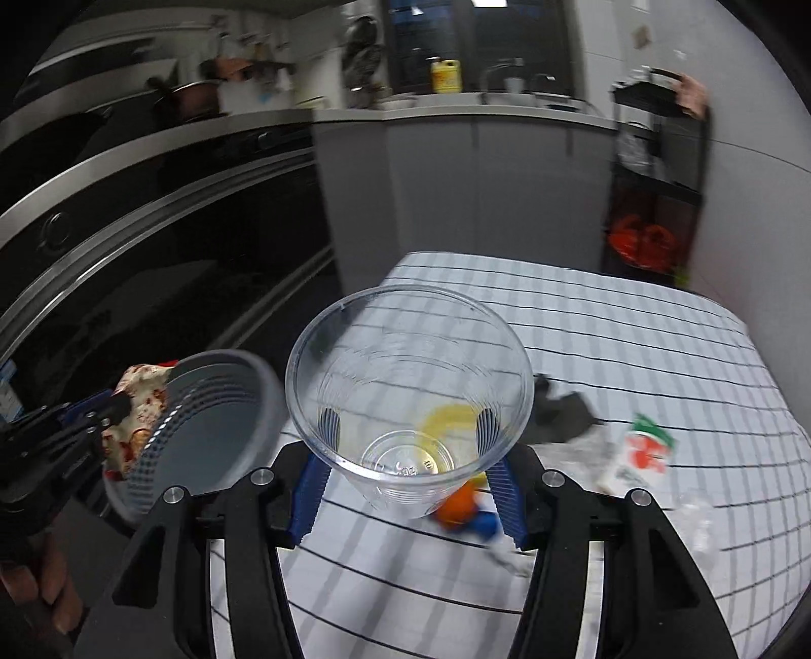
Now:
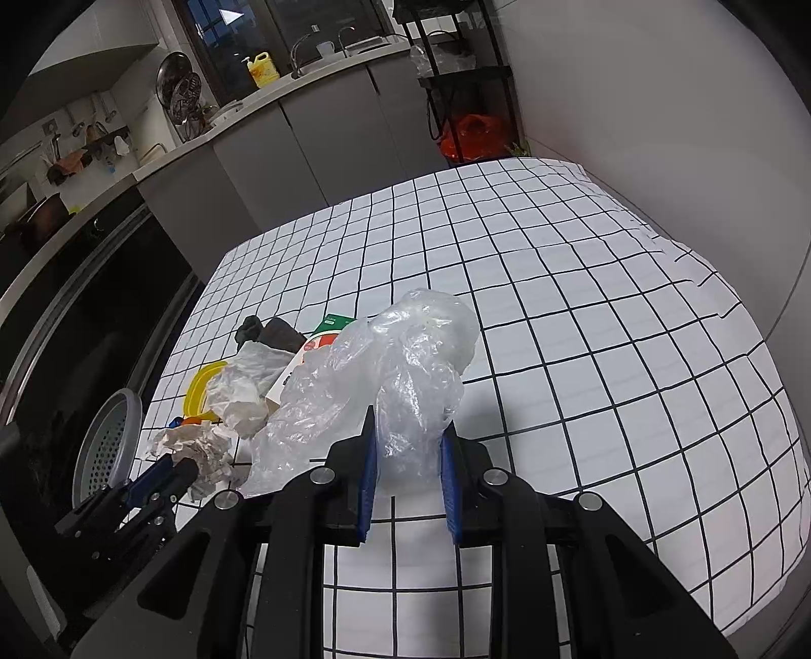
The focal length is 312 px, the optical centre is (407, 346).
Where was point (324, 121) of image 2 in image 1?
[508, 160]
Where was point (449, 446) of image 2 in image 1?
on the gripper
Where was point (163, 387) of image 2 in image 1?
[332, 388]
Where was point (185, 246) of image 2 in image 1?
[333, 215]
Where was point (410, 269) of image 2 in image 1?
[667, 388]
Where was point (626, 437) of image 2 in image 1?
out of view
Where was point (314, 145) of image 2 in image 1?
[489, 178]
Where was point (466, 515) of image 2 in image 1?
on the gripper
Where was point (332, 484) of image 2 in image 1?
on the gripper
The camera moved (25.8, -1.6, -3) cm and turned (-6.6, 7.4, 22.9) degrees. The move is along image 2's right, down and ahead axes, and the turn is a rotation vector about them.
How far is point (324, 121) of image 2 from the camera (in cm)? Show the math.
Same point in image 1: (508, 160)
Lens distortion: too large to triangulate
Estimated depth ≈ 93.8 cm
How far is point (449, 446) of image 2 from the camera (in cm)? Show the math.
Same point in image 1: it moves with the camera, so can't triangulate
Estimated depth ≈ 9.2 cm
